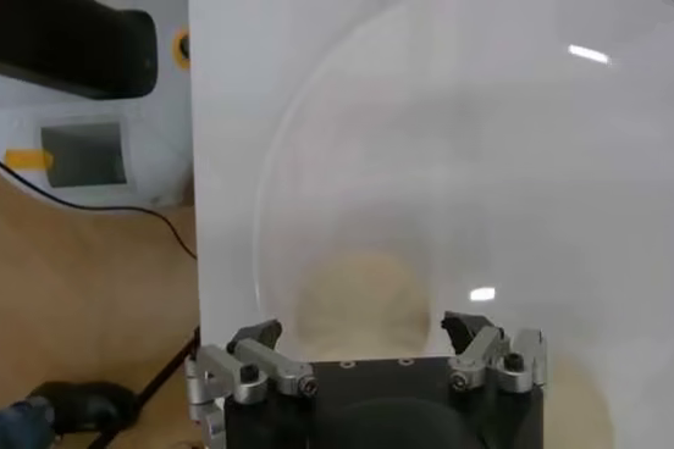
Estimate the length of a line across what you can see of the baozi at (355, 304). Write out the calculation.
Actual size ≈ 8.0 cm
Endpoints: (297, 304), (429, 304)
Size in the image = 429 - 297 = 132 px
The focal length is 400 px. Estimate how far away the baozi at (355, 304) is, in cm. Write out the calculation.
Depth = focal length × actual size / size in the image = 400 × 8.0 / 132 = 24.2 cm
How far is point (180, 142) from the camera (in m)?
0.780
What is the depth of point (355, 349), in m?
0.239
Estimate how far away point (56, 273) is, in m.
1.017
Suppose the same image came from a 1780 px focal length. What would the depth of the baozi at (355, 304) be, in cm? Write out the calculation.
Depth = focal length × actual size / size in the image = 1780 × 8.0 / 132 = 107.9 cm
